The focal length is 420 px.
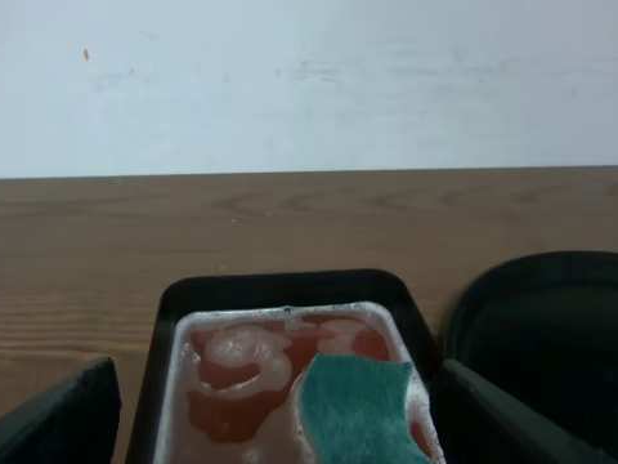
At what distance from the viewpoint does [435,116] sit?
607 mm

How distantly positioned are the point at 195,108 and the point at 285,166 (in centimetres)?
15.0

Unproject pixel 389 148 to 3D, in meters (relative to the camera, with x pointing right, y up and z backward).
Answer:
(0.116, 0.121, -0.623)

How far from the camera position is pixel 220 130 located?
1.880 feet

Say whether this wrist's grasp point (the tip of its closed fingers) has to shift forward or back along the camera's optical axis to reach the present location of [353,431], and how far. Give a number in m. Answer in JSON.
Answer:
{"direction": "forward", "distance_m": 0.135}

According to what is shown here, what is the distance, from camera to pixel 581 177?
0.64 m

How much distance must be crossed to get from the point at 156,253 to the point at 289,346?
194 mm

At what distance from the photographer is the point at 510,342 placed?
0.34 meters

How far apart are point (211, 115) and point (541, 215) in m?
0.44

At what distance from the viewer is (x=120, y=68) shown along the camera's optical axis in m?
0.52

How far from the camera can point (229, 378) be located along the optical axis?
0.922ft

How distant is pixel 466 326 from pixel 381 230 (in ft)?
0.57

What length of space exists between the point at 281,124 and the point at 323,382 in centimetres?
40.6

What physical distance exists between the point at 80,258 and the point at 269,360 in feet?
0.80

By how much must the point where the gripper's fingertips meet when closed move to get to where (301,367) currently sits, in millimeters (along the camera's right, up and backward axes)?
(3, -61, -198)

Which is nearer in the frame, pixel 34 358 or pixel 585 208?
pixel 34 358

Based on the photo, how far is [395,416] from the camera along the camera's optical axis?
0.24 metres

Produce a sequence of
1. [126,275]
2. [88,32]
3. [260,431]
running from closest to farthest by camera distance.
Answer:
[260,431], [126,275], [88,32]

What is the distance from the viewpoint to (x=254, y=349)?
30.4 cm

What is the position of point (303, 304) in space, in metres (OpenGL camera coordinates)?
(-0.006, -0.060, -0.344)

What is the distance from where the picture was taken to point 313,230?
479 mm

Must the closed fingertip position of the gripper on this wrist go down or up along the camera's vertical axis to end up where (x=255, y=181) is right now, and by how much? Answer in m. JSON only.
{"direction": "up", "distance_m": 0.106}

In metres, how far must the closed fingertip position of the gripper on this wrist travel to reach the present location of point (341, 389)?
0.17

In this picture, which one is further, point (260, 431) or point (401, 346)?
point (401, 346)

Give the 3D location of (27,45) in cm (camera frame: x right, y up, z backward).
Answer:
(-34.9, 23.1, -48.9)

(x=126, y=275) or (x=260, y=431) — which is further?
(x=126, y=275)

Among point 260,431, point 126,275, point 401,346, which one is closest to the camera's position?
point 260,431
